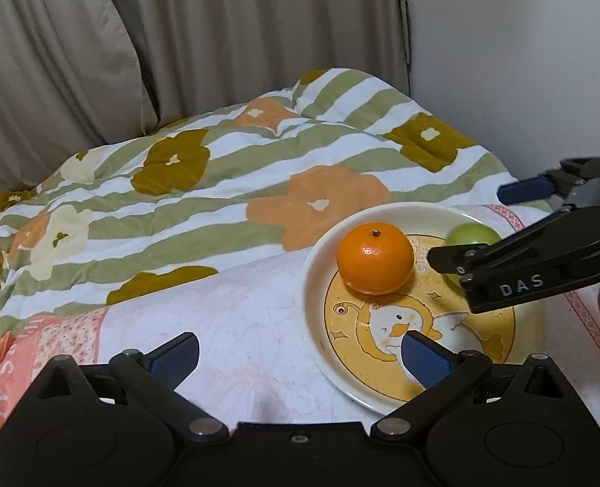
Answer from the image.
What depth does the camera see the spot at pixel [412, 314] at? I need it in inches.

I'd say 9.5 inches.

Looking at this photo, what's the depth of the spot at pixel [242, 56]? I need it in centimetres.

106.6 centimetres, roughly.

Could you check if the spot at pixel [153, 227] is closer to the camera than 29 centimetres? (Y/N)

N

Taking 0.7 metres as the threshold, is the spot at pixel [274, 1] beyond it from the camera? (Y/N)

Y

